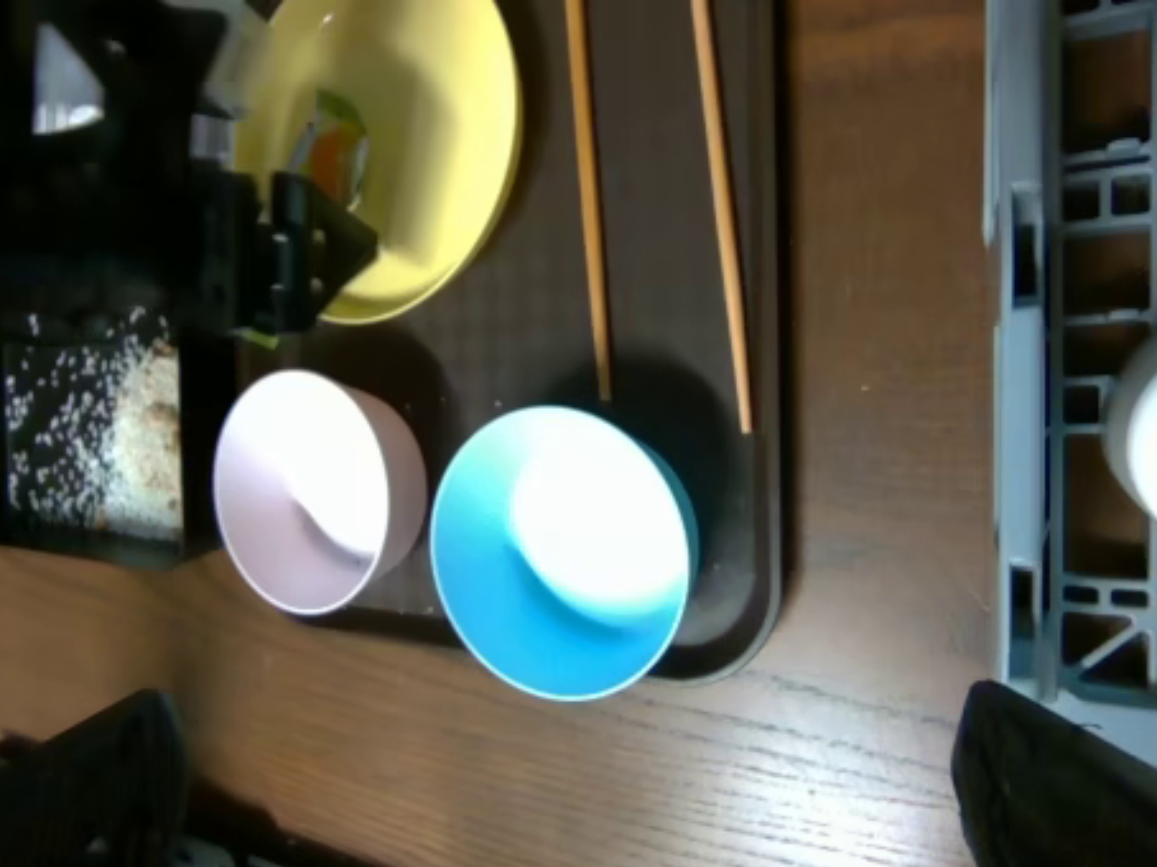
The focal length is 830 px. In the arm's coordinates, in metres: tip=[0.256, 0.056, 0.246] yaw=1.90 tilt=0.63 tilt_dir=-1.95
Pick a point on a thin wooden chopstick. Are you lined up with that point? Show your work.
Thin wooden chopstick: pixel (732, 320)
Where the gripper would land if lowered vertically: (878, 524)
Error right in the picture ≈ -0.056 m
Error up in the picture ≈ 0.080 m
Picture right, in the arm's axes = (cos(yaw), sin(yaw)) = (cos(1.90), sin(1.90)) = (-0.323, 0.946)
Picture up, in the arm's axes = (-sin(yaw), cos(yaw)) = (-0.946, -0.323)
Move = error right * picture right + error up * picture up = -0.056 * (-0.323, 0.946) + 0.080 * (-0.946, -0.323) = (-0.058, -0.079) m
Goal = tip + move = (0.256, 0.056) + (-0.058, -0.079) = (0.198, -0.023) m
Length of the move = sqrt((-0.058)^2 + (-0.079)^2) = 0.098 m
Lined up (within 0.02 m)? 0.098 >= 0.02, so no
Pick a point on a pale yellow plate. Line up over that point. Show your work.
Pale yellow plate: pixel (411, 59)
Where the gripper would land if lowered vertically: (878, 524)
Error right in the picture ≈ -0.218 m
Error up in the picture ≈ 0.218 m
Picture right, in the arm's axes = (cos(yaw), sin(yaw)) = (cos(1.90), sin(1.90)) = (-0.323, 0.946)
Picture up, in the arm's axes = (-sin(yaw), cos(yaw)) = (-0.946, -0.323)
Move = error right * picture right + error up * picture up = -0.218 * (-0.323, 0.946) + 0.218 * (-0.946, -0.323) = (-0.136, -0.277) m
Goal = tip + move = (0.256, 0.056) + (-0.136, -0.277) = (0.120, -0.221) m
Length of the move = sqrt((-0.136)^2 + (-0.277)^2) = 0.309 m
Lined up to begin with (within 0.02 m)? 0.309 >= 0.02, so no
